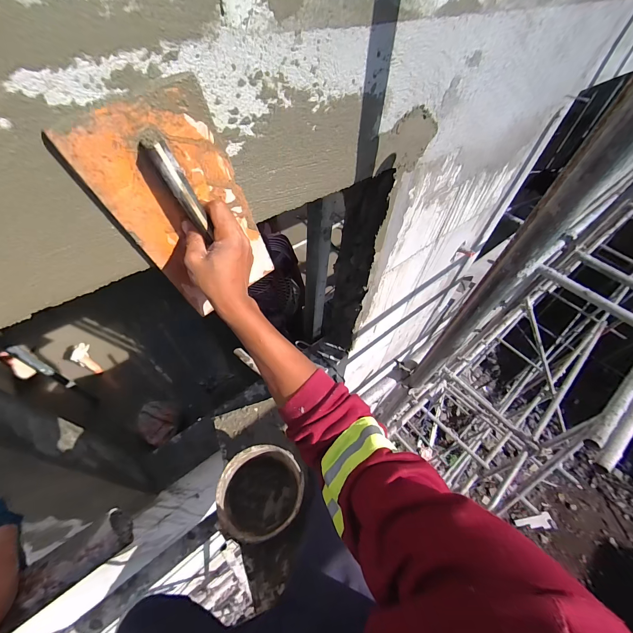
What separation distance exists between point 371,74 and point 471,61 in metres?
0.280

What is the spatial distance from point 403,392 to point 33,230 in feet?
3.533

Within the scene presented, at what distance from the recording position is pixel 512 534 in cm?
20.0

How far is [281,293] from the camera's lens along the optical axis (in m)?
1.847

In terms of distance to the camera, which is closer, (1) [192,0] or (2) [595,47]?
(1) [192,0]

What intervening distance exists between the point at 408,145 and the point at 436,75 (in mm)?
114

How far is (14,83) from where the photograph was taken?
0.759 feet

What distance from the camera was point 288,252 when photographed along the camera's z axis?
1.748 m

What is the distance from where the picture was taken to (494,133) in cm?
80.5

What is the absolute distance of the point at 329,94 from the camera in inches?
16.20

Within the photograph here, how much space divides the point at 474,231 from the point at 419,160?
79.6 cm

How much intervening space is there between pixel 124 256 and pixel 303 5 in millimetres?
356

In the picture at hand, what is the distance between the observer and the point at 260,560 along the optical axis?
68.5cm

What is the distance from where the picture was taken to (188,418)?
2.549 meters

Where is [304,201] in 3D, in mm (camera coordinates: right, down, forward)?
(-22, -200, 508)

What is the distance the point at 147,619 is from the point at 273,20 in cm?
83.9

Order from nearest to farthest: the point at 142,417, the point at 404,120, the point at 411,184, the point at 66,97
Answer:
the point at 66,97 → the point at 404,120 → the point at 411,184 → the point at 142,417

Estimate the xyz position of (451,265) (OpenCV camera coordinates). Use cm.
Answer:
(67.0, -25.4, 144.9)

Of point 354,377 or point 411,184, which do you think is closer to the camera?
point 411,184

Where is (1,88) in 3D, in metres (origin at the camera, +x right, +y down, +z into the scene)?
(-0.246, -0.178, 0.228)

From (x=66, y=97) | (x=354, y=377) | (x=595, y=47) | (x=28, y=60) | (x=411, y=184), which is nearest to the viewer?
(x=28, y=60)

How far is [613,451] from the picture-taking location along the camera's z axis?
0.953 m

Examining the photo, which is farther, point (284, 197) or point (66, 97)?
point (284, 197)
